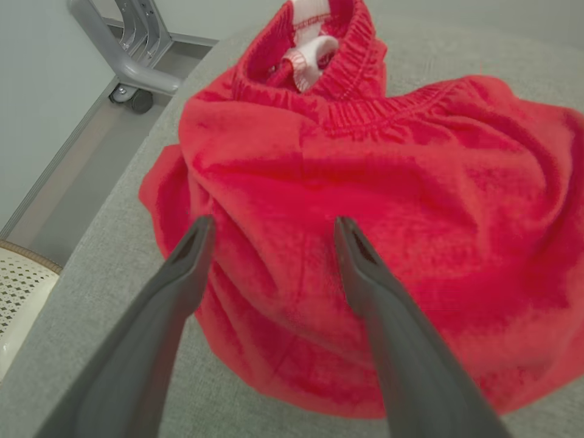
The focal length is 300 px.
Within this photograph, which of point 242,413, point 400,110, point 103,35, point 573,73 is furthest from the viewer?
point 103,35

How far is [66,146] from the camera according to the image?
45.6 cm

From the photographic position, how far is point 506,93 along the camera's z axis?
0.127 metres

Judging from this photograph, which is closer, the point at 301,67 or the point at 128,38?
the point at 301,67

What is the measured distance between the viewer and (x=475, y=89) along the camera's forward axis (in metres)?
0.127

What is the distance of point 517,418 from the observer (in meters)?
0.107

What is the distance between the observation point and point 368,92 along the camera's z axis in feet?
0.454

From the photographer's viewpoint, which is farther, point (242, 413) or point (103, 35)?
point (103, 35)

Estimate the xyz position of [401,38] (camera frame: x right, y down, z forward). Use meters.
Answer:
(0.062, -0.103, 0.169)

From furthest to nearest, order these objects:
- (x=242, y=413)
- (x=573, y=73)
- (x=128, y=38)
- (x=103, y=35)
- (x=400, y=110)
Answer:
(x=128, y=38) → (x=103, y=35) → (x=573, y=73) → (x=400, y=110) → (x=242, y=413)

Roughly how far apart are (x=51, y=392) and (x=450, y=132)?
20.3cm

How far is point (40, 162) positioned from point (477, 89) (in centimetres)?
55.6

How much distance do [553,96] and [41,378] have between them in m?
0.280

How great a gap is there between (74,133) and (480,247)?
22.96 inches

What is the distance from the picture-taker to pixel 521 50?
158 mm

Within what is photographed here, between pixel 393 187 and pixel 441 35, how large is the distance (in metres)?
0.114

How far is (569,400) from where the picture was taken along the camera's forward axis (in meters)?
0.104

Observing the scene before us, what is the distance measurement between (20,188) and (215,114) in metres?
0.472

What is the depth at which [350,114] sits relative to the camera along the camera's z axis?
0.419 ft

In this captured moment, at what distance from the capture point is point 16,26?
326mm

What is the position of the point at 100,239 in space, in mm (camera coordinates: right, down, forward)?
(-108, 12, 157)

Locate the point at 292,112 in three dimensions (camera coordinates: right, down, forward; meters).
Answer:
(0.000, -0.046, 0.125)
